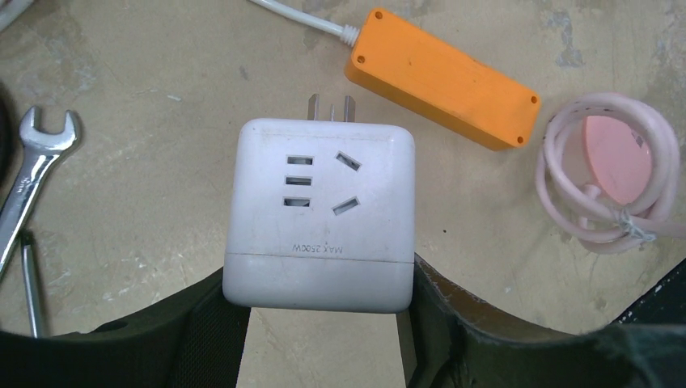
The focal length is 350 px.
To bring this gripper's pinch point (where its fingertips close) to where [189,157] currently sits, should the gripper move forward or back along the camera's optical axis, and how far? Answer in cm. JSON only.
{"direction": "forward", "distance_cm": 10.4}

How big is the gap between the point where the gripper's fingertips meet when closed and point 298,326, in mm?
148

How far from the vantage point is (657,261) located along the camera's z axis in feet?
1.164

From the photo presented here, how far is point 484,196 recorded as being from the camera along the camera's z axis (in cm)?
30.8

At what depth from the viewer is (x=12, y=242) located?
0.737ft

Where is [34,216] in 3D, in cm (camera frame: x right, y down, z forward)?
(-21.1, 1.3, 23.1)

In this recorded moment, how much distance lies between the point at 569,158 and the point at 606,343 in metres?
0.330

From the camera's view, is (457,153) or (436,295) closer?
(436,295)

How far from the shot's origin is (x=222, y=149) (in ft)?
0.846

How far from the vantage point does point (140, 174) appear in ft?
0.805

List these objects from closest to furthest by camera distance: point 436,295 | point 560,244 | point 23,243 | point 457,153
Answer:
point 436,295, point 23,243, point 457,153, point 560,244

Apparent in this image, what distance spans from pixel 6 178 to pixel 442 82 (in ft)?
1.009

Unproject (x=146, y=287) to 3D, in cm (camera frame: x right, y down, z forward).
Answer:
(-14.4, 6.5, 24.6)

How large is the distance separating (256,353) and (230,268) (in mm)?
197

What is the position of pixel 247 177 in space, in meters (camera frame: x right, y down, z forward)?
(-0.030, -0.006, 0.103)

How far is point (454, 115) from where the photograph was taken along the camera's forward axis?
267 millimetres

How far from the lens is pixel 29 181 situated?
0.227 m

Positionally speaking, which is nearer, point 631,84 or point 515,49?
point 515,49

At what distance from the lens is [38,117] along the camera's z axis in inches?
9.07

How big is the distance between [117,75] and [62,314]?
0.169 m

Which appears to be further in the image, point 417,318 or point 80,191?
point 80,191

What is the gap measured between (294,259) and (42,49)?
0.260 meters

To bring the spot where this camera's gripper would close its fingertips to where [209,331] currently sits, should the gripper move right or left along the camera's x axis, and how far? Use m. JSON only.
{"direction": "left", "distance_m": 0.029}

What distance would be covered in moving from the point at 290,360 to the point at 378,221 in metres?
0.215

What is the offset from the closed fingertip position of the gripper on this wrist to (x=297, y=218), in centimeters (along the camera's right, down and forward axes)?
(-0.7, -1.8, -4.9)

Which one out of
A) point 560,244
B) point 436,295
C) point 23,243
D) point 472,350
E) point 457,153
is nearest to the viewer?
point 472,350

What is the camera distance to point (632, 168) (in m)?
0.316
